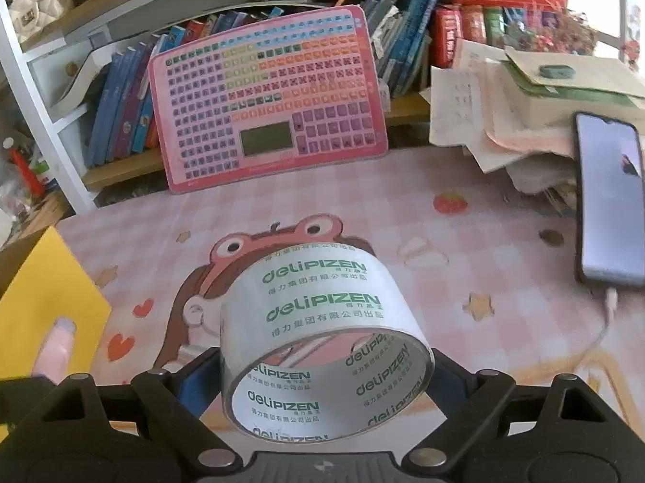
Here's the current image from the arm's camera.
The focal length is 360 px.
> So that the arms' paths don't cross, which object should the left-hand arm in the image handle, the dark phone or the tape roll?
The tape roll
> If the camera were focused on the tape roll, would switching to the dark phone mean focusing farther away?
Yes
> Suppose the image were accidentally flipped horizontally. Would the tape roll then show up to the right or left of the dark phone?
Right
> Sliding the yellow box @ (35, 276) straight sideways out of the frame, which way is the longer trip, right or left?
Right
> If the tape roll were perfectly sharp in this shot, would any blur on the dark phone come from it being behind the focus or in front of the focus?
Behind the focus
